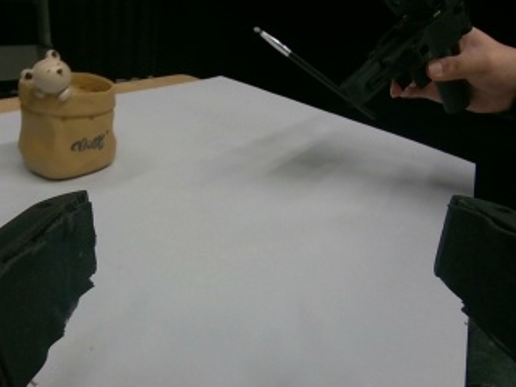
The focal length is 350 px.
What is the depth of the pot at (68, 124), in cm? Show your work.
Physical size ≈ 9.5 cm
Edge pixels: (66, 65), (66, 178)
Size in pixels = 178 − 65 = 113 px
Distance from the camera = focal length × physical size / size in pixels = 350 × 9.5 / 113 = 29.4 cm
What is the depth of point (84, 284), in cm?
8.6
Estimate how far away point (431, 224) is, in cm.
36.5
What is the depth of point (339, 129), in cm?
58.4
